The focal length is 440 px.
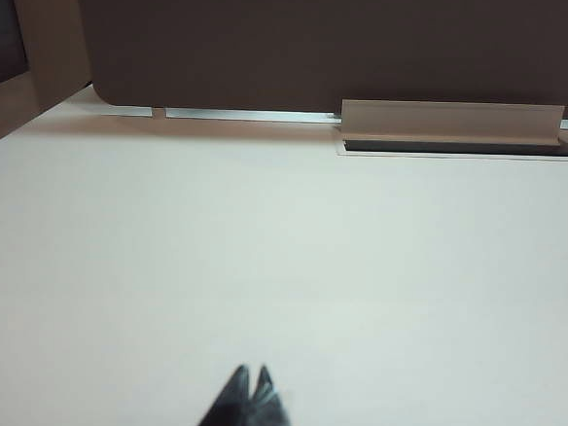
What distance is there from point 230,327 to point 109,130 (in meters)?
0.502

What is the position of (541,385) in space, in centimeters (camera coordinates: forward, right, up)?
(29.0, 17.0, -11.4)

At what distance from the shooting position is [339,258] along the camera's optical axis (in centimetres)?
41.6

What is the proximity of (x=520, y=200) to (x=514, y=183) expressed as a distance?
0.182 ft

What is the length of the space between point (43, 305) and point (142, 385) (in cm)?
12.2

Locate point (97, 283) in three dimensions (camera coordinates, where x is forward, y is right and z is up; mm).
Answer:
(377, -156, -59)

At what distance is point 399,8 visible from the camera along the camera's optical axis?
0.674 m

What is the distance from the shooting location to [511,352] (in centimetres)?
31.5

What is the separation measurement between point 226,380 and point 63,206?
1.011ft

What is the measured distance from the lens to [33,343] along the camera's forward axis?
31.7 cm

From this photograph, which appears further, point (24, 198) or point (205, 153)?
point (205, 153)

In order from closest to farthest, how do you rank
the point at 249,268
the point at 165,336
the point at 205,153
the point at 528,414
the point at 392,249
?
the point at 528,414, the point at 165,336, the point at 249,268, the point at 392,249, the point at 205,153

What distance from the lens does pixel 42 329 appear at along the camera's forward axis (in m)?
0.330

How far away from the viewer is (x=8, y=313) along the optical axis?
34.3 cm

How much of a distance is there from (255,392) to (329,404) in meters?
0.047

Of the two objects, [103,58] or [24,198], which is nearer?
[24,198]

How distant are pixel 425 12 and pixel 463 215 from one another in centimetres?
36.3

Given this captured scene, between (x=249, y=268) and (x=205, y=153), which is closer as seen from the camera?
(x=249, y=268)

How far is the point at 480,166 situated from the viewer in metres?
0.621

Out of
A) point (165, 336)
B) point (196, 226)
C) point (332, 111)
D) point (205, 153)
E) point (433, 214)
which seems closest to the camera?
point (165, 336)

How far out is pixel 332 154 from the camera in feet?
2.144

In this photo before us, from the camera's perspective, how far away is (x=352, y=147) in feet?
2.237

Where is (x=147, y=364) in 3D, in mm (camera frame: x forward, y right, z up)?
(302, -92, -102)
